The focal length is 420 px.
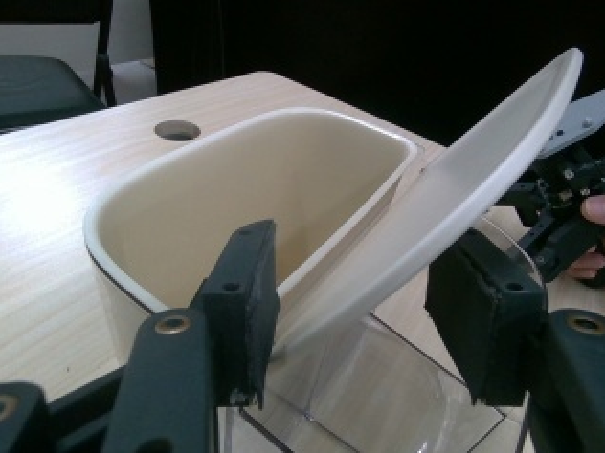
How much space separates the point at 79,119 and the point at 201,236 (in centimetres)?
34.2

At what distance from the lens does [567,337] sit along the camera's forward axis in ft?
0.210

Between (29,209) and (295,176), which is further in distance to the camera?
(29,209)

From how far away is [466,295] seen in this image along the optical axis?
83 millimetres

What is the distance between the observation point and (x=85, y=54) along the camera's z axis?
1531 mm

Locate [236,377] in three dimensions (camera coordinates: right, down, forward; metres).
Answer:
(-0.012, 0.028, 0.077)

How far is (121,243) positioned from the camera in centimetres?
14.9

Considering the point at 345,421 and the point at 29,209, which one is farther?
the point at 29,209

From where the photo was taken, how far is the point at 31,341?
24.4 centimetres

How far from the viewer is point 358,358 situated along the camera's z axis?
271 millimetres

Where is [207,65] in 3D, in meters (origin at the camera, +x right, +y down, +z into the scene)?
(-0.313, -0.532, 1.380)

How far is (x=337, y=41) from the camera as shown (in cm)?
101.7

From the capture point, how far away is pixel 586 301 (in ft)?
1.149

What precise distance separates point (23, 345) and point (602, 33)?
2.826 ft

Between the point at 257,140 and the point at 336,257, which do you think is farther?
the point at 257,140

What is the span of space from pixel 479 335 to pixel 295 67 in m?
1.163

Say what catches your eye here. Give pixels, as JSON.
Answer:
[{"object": "tilted cream lid", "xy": [443, 195]}]

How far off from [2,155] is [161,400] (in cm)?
41.8
